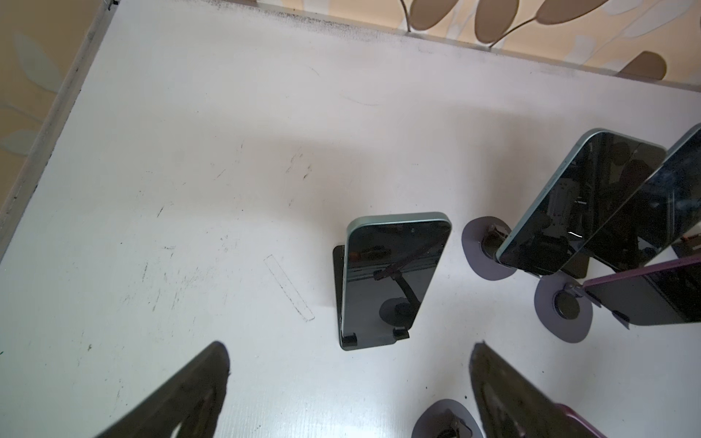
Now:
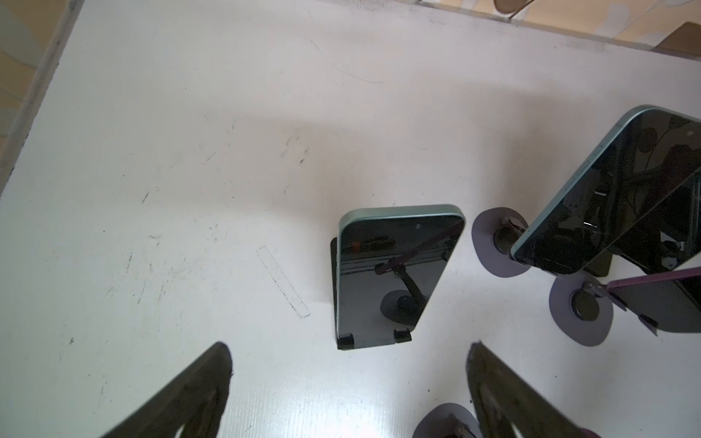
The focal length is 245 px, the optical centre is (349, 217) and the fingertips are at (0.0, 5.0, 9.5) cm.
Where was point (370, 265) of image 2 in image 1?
[368, 272]
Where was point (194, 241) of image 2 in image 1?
[205, 251]
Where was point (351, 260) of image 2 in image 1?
[350, 269]
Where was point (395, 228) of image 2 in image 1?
[391, 238]
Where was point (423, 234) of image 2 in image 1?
[417, 243]
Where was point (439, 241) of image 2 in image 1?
[431, 248]
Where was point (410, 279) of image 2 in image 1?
[406, 284]
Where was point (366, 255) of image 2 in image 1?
[364, 264]
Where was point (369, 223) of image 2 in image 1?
[370, 230]
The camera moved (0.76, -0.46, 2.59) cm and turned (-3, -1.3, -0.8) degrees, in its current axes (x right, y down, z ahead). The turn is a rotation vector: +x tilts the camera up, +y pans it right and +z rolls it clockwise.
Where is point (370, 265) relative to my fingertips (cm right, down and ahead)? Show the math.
Same point in image 1: (368, 272)
Lens distortion: small
With the camera's turn undone = (368, 272) rotated by (3, 1.3, 0.8) degrees = (373, 259)
Parallax in y = 259 - 265 = -6 px, too small to triangulate
Depth by eye ≈ 16.5 cm
Right of the camera ≈ 1.4 cm
Down from the camera ≈ 3.0 cm
Offset = (right, down, depth) - fingertips = (1.4, 3.0, 16.5) - (0.0, 5.0, 9.5) = (1.4, -2.0, 7.0) cm
Between the fingers? no
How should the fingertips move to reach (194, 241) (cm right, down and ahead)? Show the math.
Same point in image 1: (205, 251)
Lens distortion: small
With the camera's turn undone = (205, 251) rotated by (3, 1.3, 0.8) degrees = (213, 236)
Parallax in x = 213 - 194 = 19 px
Pixels from centre = 213 - 349 = -136 px
Depth = (focal length · move right - pixels from centre · move ahead) / parallax = (245 · 0.76 - (-136) · 2.59) / 19 = (186.2 - (-352.24)) / 19 = 538.44 / 19 = 28.3 cm
Right of the camera ≈ -18.0 cm
Down from the camera ≈ 2.6 cm
Offset = (right, down, depth) - fingertips = (-18.0, 2.6, 28.3) - (0.0, 5.0, 9.5) = (-18.0, -2.4, 18.8) cm
Between the fingers? no
